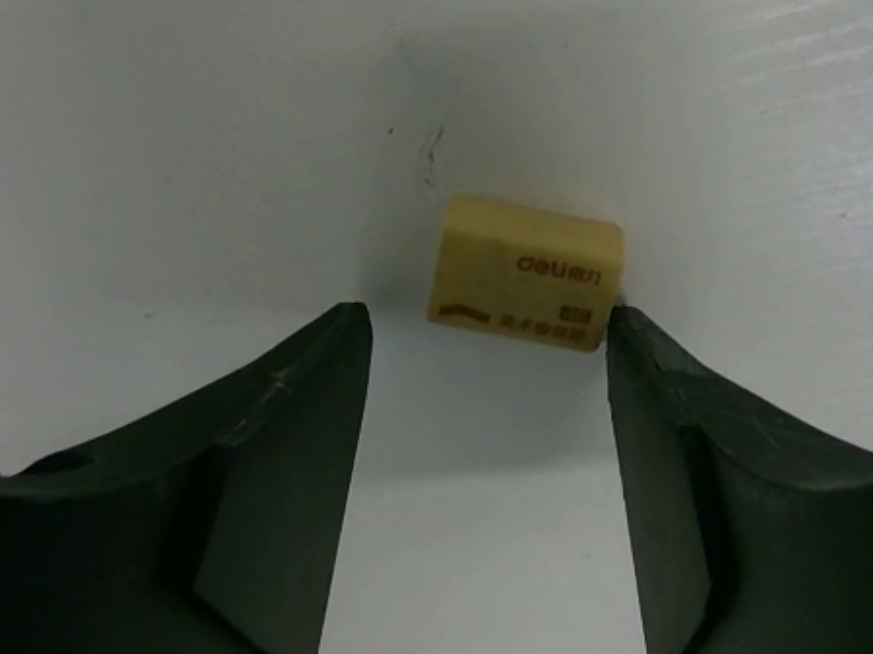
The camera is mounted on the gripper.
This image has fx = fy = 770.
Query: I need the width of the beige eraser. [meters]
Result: 0.031 meters
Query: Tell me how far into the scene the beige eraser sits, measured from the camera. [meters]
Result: 0.133 meters
